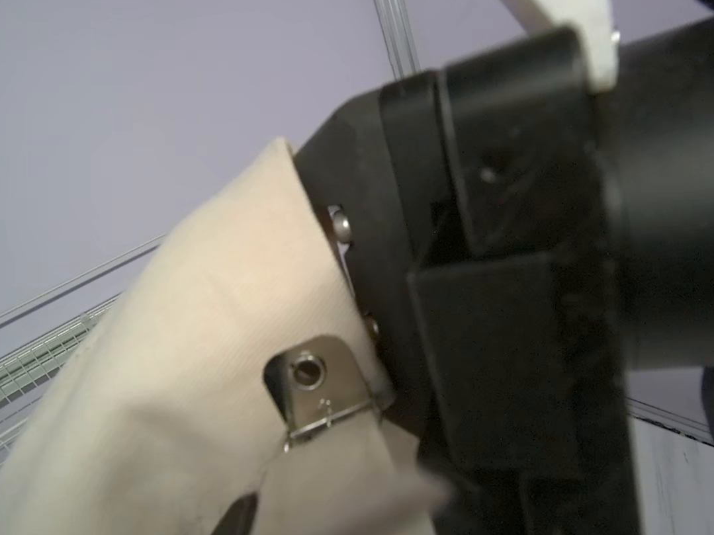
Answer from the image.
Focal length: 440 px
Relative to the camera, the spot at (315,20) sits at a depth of 62.6 cm.
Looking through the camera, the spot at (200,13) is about 53.2 cm away.
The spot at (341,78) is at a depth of 66.2 cm.
